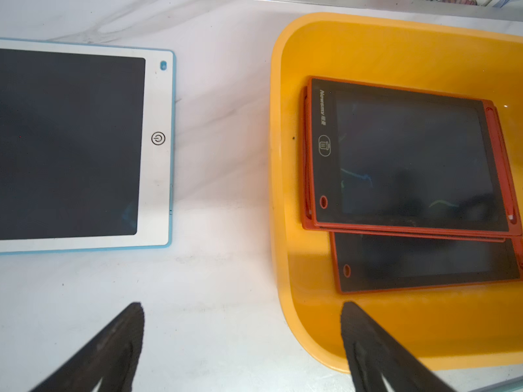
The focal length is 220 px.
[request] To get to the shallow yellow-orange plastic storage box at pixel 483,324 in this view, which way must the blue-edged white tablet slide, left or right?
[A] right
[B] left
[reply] A
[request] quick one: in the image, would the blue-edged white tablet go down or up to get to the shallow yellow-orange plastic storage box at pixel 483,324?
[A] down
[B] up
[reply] A
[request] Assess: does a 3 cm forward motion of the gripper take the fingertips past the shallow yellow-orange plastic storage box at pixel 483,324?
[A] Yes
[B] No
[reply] B
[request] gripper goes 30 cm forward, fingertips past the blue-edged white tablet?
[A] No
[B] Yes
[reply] B
